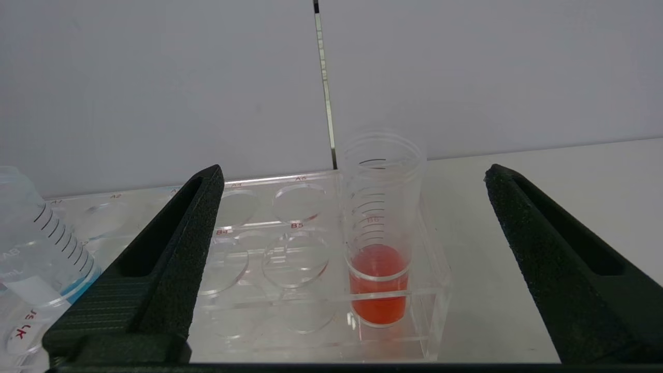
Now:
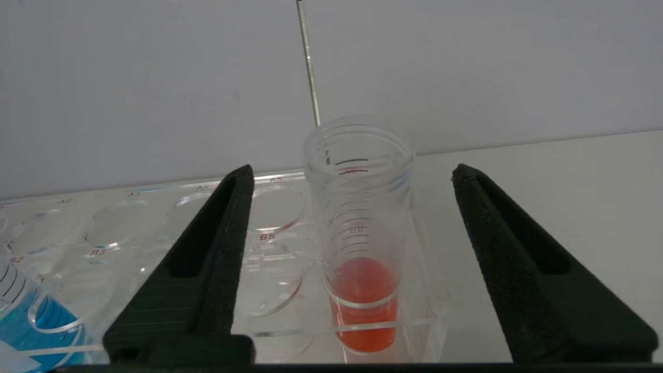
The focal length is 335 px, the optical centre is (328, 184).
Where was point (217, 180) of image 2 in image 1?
[248, 179]
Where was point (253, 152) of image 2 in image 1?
[281, 154]
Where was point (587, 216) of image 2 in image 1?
[574, 212]
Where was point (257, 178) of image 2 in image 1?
[284, 177]
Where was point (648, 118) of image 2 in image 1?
[632, 128]
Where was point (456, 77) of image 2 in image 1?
[460, 91]
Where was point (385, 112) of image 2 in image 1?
[398, 120]
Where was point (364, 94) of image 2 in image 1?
[380, 105]
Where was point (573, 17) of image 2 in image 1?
[560, 42]
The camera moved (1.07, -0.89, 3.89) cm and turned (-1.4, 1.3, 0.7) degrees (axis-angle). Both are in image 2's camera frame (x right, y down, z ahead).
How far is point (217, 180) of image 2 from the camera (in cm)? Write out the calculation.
Same point in image 1: (248, 179)
Lens distortion: small
Without the rotation = (248, 179) rotated by (1.4, -1.3, -0.7) degrees = (240, 172)
Parallax in x = 240 - 217 = 23 px
Pixels from centre = 240 - 328 = -88 px
Depth = (focal length · move right - pixels from centre · move ahead) / parallax = (335 · 1.07 - (-88) · 3.89) / 23 = (358.45 - (-342.32)) / 23 = 700.77 / 23 = 30.5 cm
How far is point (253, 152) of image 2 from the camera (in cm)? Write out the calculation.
Same point in image 1: (281, 154)
Lens distortion: small
Without the rotation = (281, 154) rotated by (1.4, -1.3, -0.7) degrees = (273, 146)
Parallax in x = 273 - 253 = 20 px
Pixels from centre = 273 - 328 = -55 px
Depth = (focal length · move right - pixels from centre · move ahead) / parallax = (335 · 1.07 - (-55) · 3.89) / 20 = (358.45 - (-213.95)) / 20 = 572.4 / 20 = 28.6 cm
